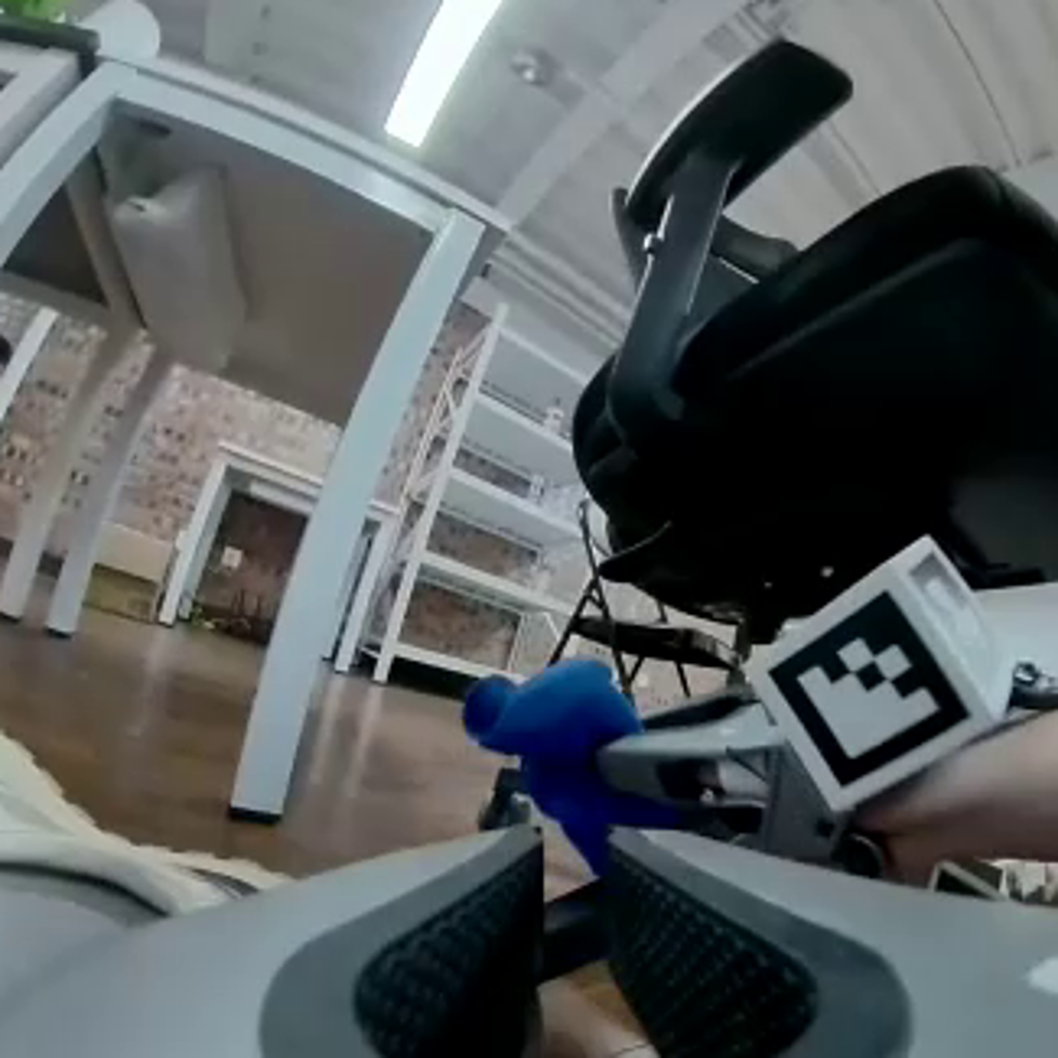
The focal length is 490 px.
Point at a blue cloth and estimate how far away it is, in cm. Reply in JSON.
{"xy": [551, 721], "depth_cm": 26.0}
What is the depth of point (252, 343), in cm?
84.7
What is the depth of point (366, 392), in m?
0.47
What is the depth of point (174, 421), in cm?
204.6
